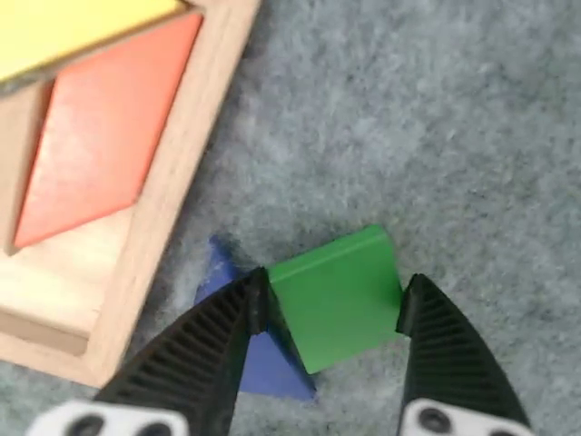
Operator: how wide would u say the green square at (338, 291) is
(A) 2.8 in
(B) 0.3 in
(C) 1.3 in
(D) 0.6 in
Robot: C
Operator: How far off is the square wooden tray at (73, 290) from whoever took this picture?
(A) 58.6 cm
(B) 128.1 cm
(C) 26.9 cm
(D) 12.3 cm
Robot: D
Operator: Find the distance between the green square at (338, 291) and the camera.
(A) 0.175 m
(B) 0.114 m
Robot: B
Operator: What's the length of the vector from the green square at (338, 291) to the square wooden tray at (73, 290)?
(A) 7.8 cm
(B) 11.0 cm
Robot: A
